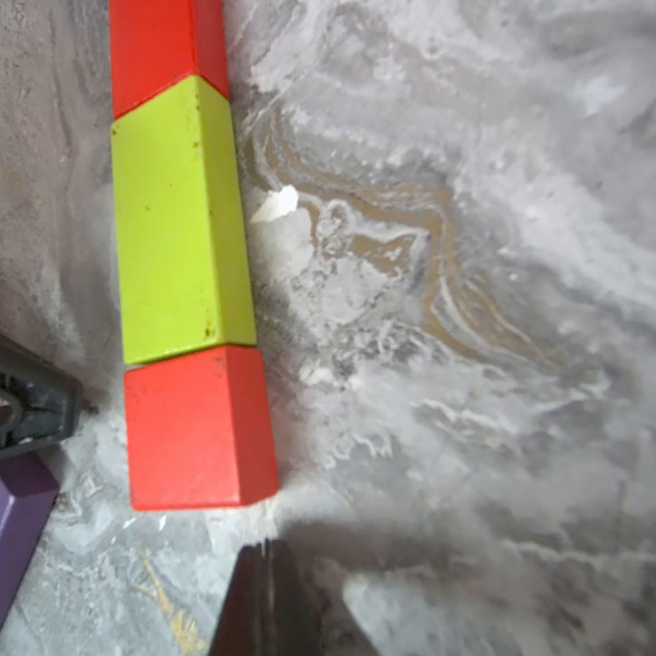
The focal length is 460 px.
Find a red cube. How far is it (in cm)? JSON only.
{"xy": [194, 398], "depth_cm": 9.5}
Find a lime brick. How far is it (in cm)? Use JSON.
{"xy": [186, 285], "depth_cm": 10.0}
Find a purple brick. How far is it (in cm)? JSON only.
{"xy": [3, 495], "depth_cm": 12.7}
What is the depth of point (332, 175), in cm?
10.2
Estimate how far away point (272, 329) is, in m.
0.106
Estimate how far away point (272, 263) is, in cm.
10.8
